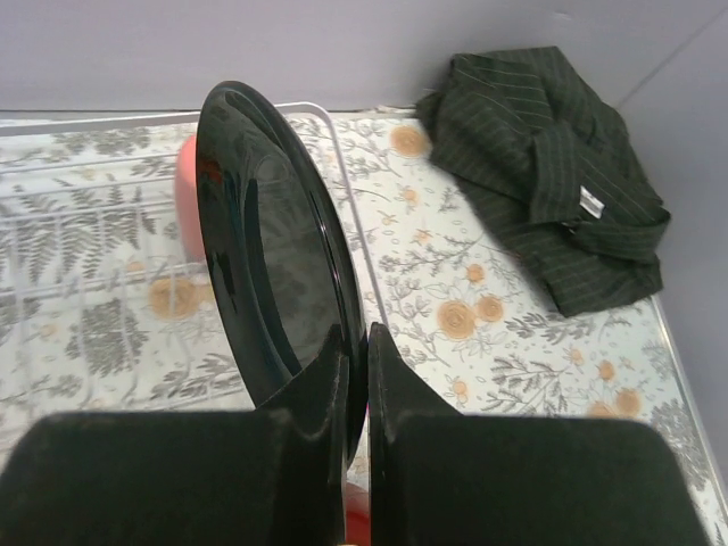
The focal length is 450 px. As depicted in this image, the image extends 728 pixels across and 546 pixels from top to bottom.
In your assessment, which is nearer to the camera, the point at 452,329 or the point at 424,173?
the point at 452,329

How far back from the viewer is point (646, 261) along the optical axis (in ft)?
1.54

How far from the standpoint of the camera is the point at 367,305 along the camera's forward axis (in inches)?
16.74

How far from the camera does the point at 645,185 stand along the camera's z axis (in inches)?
20.53

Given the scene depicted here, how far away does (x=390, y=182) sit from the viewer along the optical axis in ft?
1.55

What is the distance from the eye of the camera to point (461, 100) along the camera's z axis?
17.30 inches

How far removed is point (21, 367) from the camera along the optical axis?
0.34 m

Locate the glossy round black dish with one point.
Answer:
(273, 239)

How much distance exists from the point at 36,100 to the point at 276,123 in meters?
0.40

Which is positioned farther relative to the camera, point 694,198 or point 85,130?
point 694,198

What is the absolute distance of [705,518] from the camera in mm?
444

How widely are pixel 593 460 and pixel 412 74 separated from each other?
509 millimetres

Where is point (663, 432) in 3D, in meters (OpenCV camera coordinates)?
(0.314, 0.162, 0.463)

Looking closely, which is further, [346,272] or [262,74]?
[262,74]

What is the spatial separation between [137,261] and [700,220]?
1.911ft

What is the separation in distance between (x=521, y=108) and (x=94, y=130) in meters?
0.41

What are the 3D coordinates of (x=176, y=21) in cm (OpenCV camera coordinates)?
(-15.5, -21.2, 36.4)

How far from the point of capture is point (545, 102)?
0.44 meters
